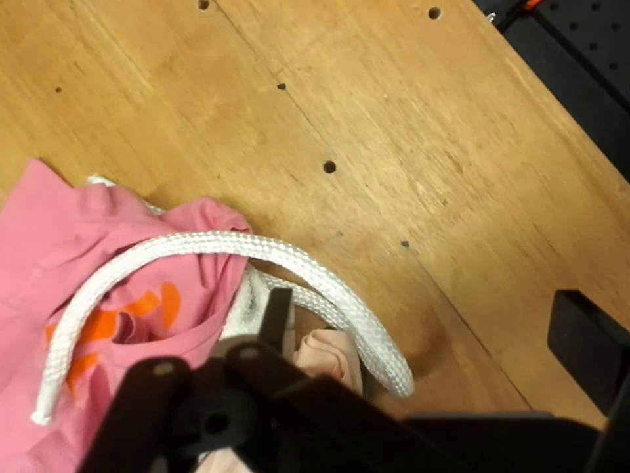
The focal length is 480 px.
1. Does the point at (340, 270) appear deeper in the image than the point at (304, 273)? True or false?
True
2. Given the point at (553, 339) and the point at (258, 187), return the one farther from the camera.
The point at (258, 187)
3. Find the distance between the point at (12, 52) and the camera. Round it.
Around 16 in
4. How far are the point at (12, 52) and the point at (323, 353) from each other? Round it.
Around 13 in
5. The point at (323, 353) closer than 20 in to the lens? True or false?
True
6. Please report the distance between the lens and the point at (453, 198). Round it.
Around 13 in
